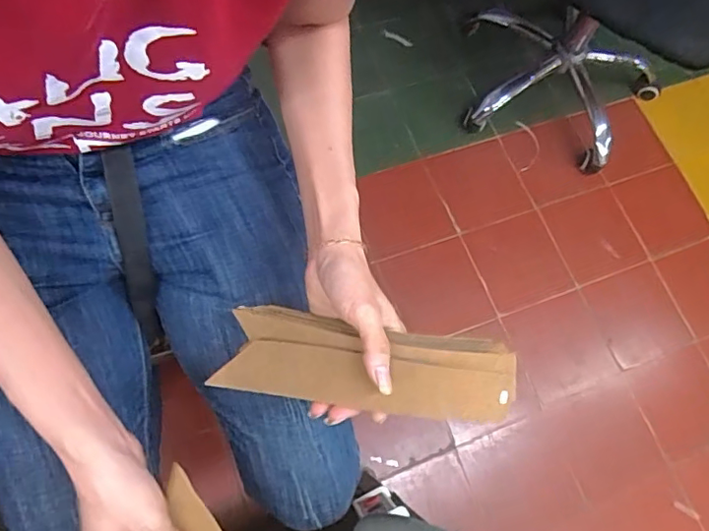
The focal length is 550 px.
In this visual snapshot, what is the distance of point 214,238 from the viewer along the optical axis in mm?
487

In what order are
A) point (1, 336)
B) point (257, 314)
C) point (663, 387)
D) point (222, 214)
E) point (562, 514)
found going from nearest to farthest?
point (1, 336), point (257, 314), point (222, 214), point (562, 514), point (663, 387)

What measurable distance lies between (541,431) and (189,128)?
3.042 feet

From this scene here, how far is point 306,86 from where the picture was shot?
444 millimetres

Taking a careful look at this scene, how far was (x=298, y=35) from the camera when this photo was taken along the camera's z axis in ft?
1.44

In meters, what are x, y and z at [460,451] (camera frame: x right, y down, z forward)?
(0.204, 0.359, 1.066)

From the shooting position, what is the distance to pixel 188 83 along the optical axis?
1.115 ft

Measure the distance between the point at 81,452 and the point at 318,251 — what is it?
0.21 m

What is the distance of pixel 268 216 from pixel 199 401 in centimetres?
64.7

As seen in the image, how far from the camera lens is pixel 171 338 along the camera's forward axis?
53.2 cm

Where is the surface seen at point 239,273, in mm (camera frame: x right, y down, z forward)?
(-103, 7, 496)

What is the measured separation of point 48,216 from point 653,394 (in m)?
1.15

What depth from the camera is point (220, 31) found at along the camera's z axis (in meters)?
0.31

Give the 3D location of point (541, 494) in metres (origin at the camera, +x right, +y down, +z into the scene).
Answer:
(0.355, 0.436, 1.055)

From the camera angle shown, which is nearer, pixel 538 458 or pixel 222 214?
pixel 222 214

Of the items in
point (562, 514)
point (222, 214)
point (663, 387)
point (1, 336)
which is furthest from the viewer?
point (663, 387)

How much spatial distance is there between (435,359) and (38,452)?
0.34m

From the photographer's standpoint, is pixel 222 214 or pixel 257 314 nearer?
pixel 257 314

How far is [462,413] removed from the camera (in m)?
0.41

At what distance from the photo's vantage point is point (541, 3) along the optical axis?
4.282 ft

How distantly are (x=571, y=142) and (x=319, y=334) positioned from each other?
3.590 feet

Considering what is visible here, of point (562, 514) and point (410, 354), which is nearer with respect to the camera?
point (410, 354)

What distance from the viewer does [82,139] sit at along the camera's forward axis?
395 millimetres
